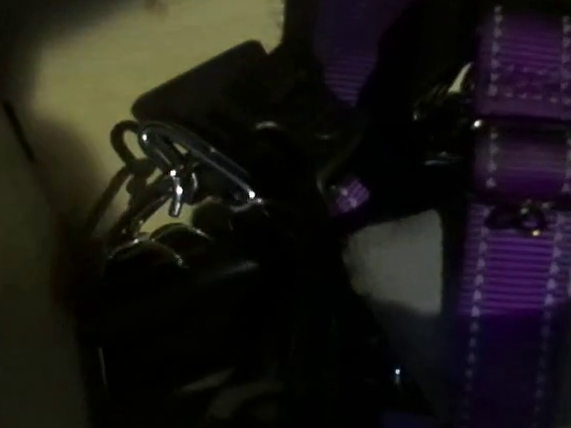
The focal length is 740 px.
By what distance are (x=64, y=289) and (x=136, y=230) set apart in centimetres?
3.0

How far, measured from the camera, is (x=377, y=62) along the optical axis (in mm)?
205

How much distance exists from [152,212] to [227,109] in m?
0.044

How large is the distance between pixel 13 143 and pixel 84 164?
0.070ft

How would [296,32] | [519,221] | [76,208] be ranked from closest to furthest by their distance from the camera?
[519,221] → [296,32] → [76,208]

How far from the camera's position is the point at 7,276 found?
224mm

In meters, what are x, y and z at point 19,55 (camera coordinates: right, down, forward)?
(-0.079, -0.048, 0.241)

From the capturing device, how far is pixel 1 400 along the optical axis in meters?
0.206

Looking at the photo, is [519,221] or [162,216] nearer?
[519,221]

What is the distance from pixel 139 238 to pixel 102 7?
7.1 cm

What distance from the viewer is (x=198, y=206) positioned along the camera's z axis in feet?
0.795

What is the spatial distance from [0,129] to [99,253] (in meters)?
0.049

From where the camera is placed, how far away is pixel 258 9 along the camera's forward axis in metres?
0.229

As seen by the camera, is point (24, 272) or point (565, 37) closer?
point (565, 37)

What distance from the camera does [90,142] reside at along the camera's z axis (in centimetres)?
25.2

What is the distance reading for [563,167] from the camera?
148mm

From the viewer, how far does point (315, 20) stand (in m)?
0.208

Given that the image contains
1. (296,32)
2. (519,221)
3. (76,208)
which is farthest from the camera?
(76,208)

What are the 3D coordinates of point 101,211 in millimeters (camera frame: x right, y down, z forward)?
(-59, 0, 257)

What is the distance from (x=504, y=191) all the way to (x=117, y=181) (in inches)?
5.61

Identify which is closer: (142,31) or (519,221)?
(519,221)

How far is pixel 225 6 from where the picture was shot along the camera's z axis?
23.0 centimetres

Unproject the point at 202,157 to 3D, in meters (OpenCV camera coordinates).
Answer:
(-0.024, -0.017, 0.227)
